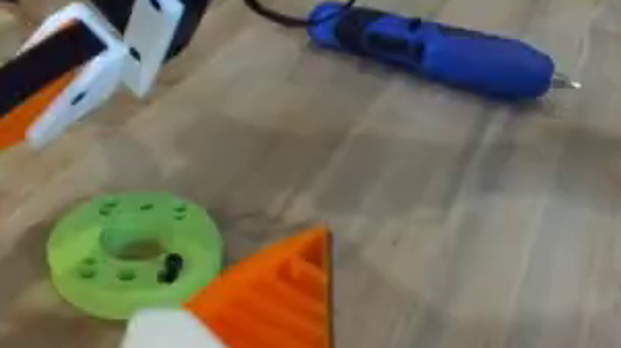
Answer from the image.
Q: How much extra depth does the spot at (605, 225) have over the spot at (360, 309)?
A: About 3.4 inches
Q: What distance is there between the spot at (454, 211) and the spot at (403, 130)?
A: About 3.8 inches
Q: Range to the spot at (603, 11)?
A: About 31.4 inches
